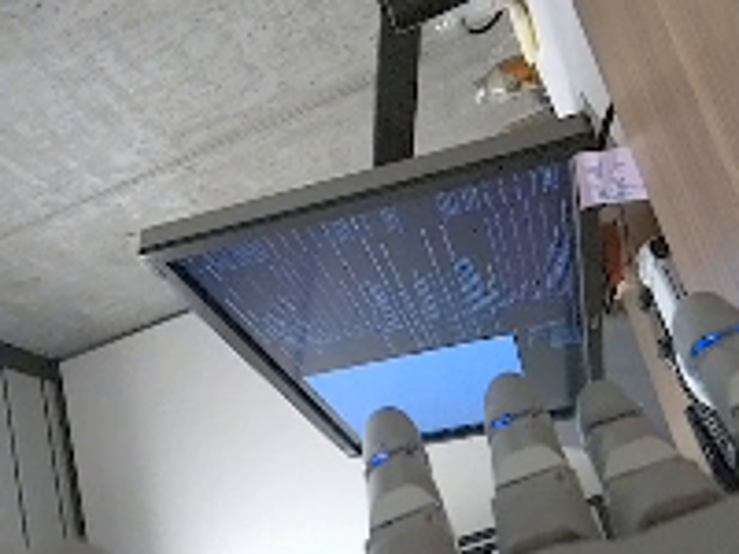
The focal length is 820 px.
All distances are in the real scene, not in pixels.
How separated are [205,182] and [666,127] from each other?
1576mm

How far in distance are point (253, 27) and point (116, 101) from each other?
29.8 centimetres

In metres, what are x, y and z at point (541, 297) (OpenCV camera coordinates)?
(0.169, 0.021, 0.824)

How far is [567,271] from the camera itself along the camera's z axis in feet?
2.565

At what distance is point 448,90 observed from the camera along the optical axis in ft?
6.755

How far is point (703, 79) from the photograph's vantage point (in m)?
0.380

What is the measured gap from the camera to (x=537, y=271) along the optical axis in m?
0.774

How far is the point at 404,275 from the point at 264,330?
0.518ft

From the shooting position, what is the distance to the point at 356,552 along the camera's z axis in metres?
2.197

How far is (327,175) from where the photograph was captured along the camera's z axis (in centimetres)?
207.3

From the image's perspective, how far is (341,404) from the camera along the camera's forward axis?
1.016 meters

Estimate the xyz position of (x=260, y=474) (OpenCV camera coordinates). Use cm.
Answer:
(-31.9, 52.8, 231.6)

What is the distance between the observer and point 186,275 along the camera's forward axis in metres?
0.693

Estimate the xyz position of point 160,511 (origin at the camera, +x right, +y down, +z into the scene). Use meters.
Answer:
(-0.622, 0.641, 2.355)

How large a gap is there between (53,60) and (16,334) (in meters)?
1.137

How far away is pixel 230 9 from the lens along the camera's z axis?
1456 mm

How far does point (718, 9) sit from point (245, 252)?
1.374ft
